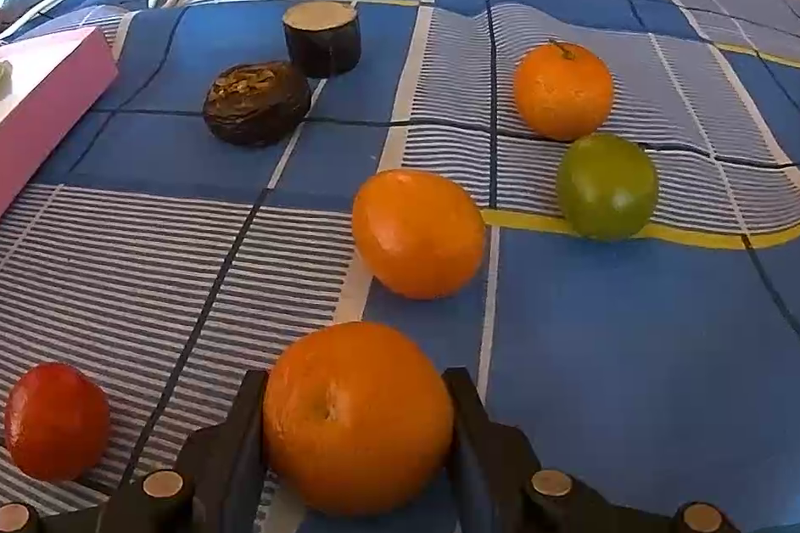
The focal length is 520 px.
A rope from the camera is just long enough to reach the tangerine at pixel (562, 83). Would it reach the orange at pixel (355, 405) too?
yes
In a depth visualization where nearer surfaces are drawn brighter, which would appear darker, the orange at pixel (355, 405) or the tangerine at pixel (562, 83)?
the tangerine
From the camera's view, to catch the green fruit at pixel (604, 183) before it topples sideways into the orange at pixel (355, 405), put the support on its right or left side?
left
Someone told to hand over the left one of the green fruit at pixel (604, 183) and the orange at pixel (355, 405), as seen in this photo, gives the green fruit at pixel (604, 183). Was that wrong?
yes
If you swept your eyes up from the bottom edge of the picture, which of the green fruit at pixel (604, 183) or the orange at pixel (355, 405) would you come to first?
the orange
